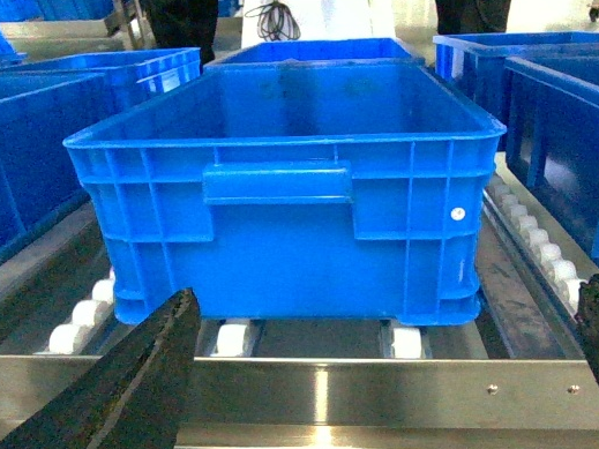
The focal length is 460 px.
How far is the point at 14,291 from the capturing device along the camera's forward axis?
1.517 feet

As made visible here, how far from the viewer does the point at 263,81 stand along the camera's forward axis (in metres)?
0.70

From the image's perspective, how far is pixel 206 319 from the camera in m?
0.40

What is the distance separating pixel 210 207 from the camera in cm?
33.8

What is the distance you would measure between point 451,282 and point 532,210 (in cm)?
33.8

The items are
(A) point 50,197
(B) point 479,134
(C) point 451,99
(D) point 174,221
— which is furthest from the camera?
(A) point 50,197

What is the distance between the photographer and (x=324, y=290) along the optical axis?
36.2 cm

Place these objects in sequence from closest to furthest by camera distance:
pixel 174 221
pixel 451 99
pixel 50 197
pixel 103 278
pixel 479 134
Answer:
pixel 479 134, pixel 174 221, pixel 451 99, pixel 103 278, pixel 50 197

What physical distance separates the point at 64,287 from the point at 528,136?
0.62 metres

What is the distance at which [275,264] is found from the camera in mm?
356

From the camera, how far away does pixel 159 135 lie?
49.1cm

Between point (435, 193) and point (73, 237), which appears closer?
point (435, 193)

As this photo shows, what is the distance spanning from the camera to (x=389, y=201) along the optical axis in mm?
326

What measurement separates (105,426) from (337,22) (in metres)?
1.56

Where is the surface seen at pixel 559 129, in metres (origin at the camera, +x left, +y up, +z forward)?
(-0.306, 0.112, 0.523)

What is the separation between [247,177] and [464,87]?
0.65 meters

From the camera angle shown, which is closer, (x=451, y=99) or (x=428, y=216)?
(x=428, y=216)

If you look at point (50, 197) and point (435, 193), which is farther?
point (50, 197)

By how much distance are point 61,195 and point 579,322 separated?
698 mm

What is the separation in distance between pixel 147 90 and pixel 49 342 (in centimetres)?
58.9

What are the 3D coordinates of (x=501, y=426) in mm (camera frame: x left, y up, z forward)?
(-142, -143, 317)

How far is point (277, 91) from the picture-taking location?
0.71 m

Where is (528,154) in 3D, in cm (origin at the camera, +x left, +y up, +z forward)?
(-32.4, 10.0, 63.3)
